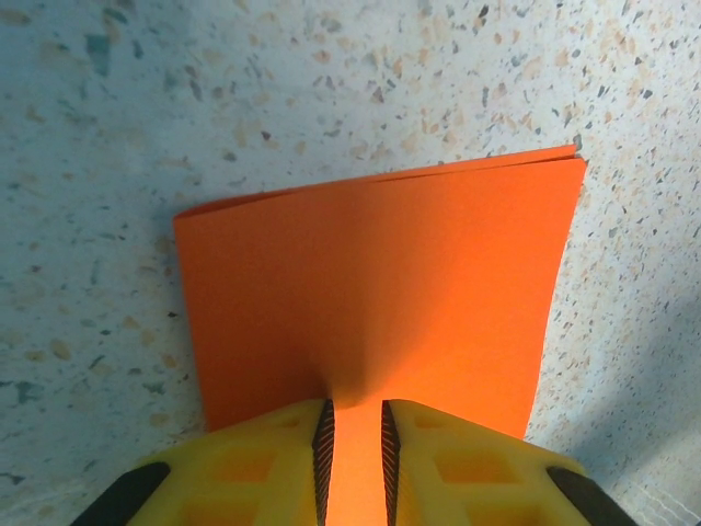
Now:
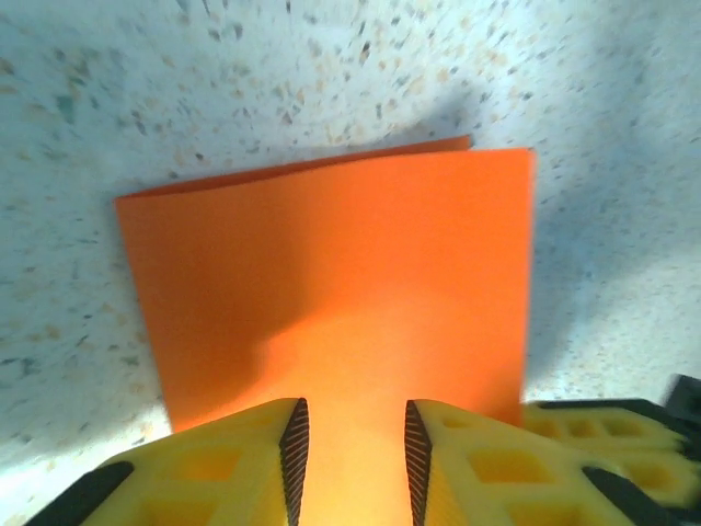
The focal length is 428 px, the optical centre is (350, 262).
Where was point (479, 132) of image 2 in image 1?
[588, 133]
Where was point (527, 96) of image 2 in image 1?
[647, 94]
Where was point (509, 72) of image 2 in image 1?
[635, 63]
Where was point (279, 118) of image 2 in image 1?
[369, 94]
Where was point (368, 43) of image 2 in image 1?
[486, 7]
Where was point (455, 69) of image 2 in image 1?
[577, 52]
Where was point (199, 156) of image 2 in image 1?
[266, 134]
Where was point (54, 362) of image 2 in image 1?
[59, 386]
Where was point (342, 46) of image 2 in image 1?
[455, 8]
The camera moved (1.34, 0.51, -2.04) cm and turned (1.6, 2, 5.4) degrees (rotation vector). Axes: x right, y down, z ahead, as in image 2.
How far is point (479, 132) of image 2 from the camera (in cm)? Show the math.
Same point in image 1: (588, 133)
Lens distortion: small
Corrected for the turn = (588, 133) rotated by (-1.6, -2, -5.4) degrees = (555, 128)
Parallax in x = 555 − 479 = 76 px
Pixels from centre = 555 − 350 = 205 px
Depth = (focal length × move right − pixels from centre × move ahead) ÷ parallax = (428 × 1.34 − 205 × (-2.04)) ÷ 76 = (573.52 − (-418.2)) ÷ 76 = 991.72 ÷ 76 = 13.0 cm
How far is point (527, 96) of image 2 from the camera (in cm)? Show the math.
Same point in image 1: (647, 94)
Lens distortion: small
Corrected for the turn = (647, 94) rotated by (-1.6, -2, -5.4) degrees = (606, 86)
Parallax in x = 606 − 527 = 79 px
Pixels from centre = 606 − 350 = 256 px
Depth = (focal length × move right − pixels from centre × move ahead) ÷ parallax = (428 × 1.34 − 256 × (-2.04)) ÷ 79 = (573.52 − (-522.24)) ÷ 79 = 1095.76 ÷ 79 = 13.9 cm
